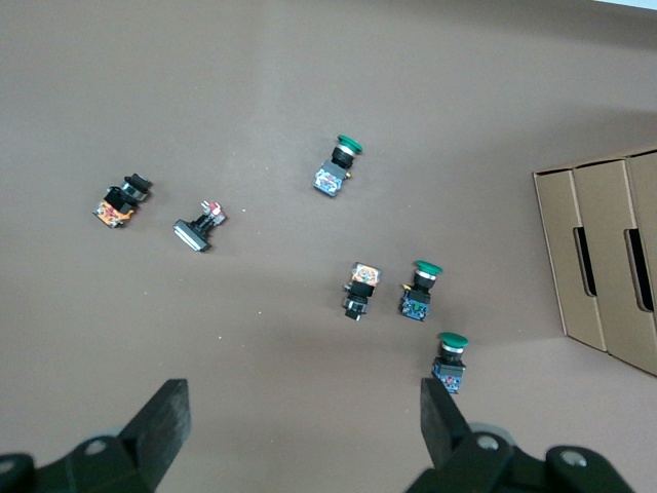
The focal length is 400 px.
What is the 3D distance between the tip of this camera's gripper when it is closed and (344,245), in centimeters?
39.8

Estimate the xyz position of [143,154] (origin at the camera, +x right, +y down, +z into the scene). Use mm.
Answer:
(-257, -128, 541)

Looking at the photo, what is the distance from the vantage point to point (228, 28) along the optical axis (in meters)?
0.53

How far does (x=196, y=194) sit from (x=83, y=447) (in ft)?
1.55

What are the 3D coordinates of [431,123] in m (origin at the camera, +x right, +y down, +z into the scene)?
(0.138, -0.171, 0.546)

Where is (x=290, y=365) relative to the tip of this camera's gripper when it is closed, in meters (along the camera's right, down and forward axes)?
(-0.048, 0.107, 0.402)

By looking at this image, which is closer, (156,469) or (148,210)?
(156,469)

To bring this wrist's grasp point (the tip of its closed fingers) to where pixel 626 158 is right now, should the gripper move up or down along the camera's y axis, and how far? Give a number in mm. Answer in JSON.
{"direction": "up", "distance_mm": 148}

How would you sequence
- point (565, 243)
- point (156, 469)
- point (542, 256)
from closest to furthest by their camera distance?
point (156, 469) < point (565, 243) < point (542, 256)

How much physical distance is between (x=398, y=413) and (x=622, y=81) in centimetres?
56.3

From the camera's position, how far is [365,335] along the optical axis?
0.56 m

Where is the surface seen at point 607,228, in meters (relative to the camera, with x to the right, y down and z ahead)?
(0.305, -0.022, 0.435)

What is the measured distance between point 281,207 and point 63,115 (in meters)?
0.32

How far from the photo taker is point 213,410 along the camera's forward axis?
56.9 centimetres

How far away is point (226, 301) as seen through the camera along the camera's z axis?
0.56 m

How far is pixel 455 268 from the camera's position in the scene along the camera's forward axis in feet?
1.84

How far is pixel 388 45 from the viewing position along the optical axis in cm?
53.8

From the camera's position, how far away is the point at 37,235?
1.790ft

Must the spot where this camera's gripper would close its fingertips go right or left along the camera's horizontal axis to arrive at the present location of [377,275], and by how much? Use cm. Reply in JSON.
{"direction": "right", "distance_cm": 7.3}

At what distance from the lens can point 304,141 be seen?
21.42 inches

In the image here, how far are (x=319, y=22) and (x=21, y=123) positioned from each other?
42.8 cm

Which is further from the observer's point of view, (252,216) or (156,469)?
(252,216)

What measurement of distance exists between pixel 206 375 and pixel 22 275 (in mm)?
292

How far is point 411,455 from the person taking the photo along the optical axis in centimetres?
57.9

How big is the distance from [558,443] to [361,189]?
47.4 centimetres

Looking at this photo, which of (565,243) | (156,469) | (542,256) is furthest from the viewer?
(542,256)

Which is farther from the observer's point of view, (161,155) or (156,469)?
(161,155)
